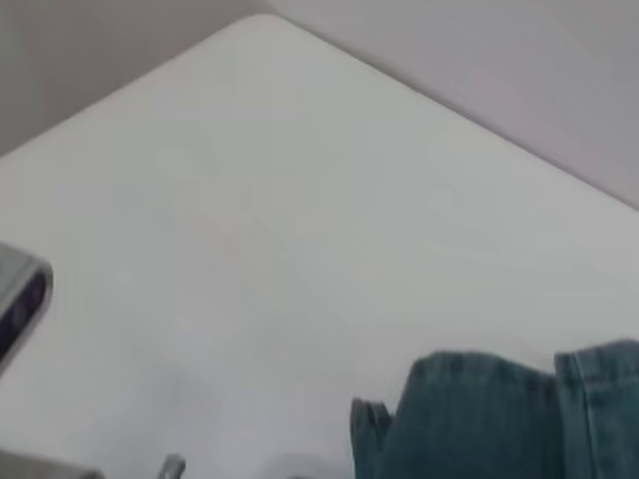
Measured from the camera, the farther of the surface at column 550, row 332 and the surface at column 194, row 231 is the surface at column 194, row 231.
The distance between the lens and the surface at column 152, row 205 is 31.7 inches.
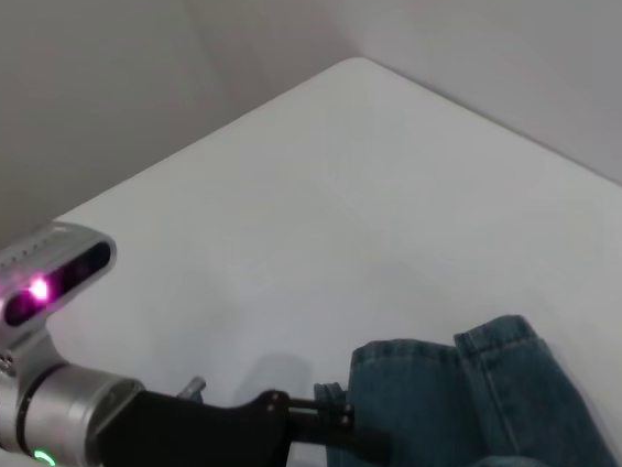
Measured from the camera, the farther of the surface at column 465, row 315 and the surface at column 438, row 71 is the surface at column 438, row 71.
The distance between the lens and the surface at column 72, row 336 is 25.0 inches.
